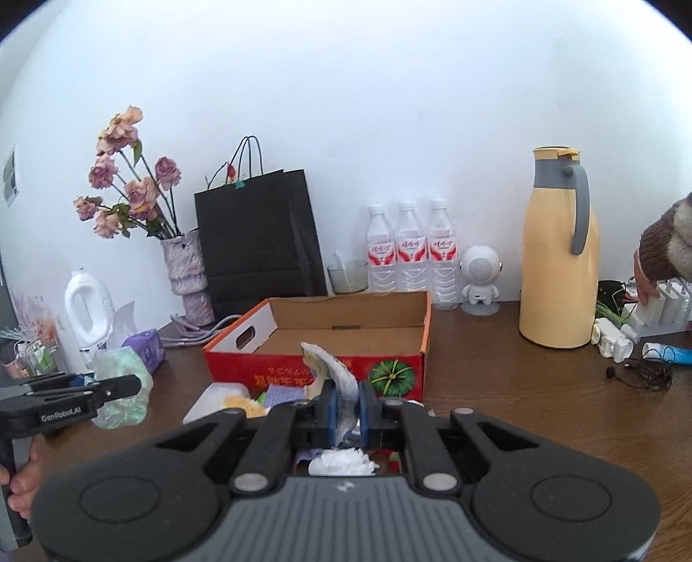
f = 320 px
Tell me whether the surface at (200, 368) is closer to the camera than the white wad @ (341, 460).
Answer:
No
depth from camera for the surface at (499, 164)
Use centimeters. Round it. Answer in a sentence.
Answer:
The distance from the camera to the surface at (499, 164) is 54 centimeters.
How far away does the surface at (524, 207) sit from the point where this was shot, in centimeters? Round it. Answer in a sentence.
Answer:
Along the camera's viewing axis, the surface at (524, 207) is 56 centimeters out.
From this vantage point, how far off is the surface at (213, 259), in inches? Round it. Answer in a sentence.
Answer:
The distance from the camera to the surface at (213, 259) is 26 inches.
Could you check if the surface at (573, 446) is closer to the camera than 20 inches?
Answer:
Yes
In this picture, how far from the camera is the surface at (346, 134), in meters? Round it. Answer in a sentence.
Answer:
The surface at (346, 134) lies at roughly 0.60 meters from the camera.
